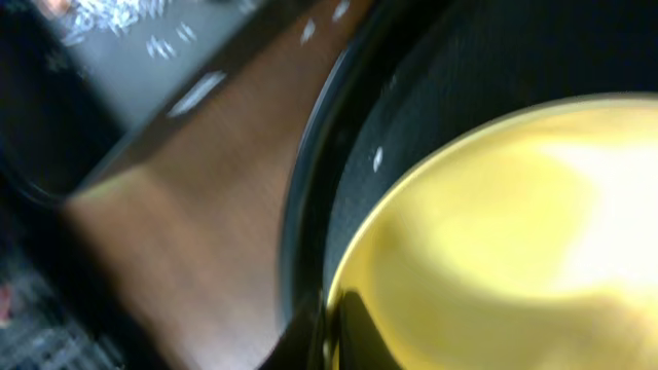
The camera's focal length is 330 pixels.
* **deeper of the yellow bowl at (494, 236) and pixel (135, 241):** pixel (135, 241)
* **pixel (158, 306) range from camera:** 21.1 cm
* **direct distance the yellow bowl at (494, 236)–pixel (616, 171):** 4.0 cm
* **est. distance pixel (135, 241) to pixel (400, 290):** 16.5 cm
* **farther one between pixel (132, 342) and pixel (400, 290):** pixel (132, 342)
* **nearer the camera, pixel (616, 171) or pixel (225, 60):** pixel (616, 171)
